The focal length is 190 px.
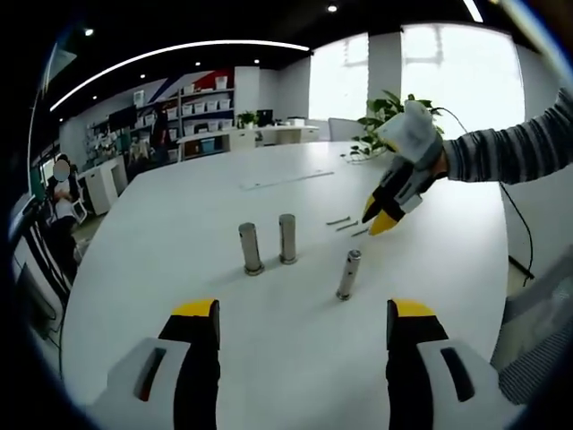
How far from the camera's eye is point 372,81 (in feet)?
7.294

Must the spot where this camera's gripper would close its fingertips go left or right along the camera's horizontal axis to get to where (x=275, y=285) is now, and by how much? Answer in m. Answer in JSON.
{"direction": "left", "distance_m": 0.031}

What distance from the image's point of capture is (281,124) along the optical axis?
3.646 meters

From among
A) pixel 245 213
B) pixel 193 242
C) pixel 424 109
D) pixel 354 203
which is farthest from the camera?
pixel 354 203

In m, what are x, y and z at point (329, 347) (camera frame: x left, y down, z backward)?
(-0.028, 0.118, -0.145)

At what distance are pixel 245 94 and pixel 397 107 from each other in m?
5.262

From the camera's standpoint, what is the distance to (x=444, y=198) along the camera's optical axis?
0.470 meters

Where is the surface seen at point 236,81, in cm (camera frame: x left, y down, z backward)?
(178.0, -393.5, -416.8)

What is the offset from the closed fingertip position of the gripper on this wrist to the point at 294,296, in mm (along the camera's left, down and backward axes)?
(9, 27, -82)

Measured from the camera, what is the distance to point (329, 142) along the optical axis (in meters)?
1.249

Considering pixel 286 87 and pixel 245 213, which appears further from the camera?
pixel 286 87

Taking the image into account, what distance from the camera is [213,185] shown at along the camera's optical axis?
0.492m

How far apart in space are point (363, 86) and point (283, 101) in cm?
304.5

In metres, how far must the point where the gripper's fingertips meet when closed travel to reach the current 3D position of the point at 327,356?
0.071

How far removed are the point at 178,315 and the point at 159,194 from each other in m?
0.529

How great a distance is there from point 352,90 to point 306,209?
357.3cm

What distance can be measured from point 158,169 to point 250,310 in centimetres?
90.8

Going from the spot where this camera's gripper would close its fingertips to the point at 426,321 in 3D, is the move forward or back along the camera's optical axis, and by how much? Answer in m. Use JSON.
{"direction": "back", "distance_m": 0.045}

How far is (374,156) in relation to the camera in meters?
0.836

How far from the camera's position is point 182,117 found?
371.2cm

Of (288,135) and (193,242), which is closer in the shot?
(193,242)

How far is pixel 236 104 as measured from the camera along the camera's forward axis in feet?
14.572

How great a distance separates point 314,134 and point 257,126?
1099mm

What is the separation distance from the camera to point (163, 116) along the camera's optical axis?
8.114ft

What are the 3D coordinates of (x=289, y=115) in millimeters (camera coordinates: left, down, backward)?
(269, -2991, -4854)

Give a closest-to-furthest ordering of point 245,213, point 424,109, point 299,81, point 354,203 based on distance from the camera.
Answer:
point 424,109
point 245,213
point 354,203
point 299,81

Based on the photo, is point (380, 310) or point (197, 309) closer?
point (197, 309)
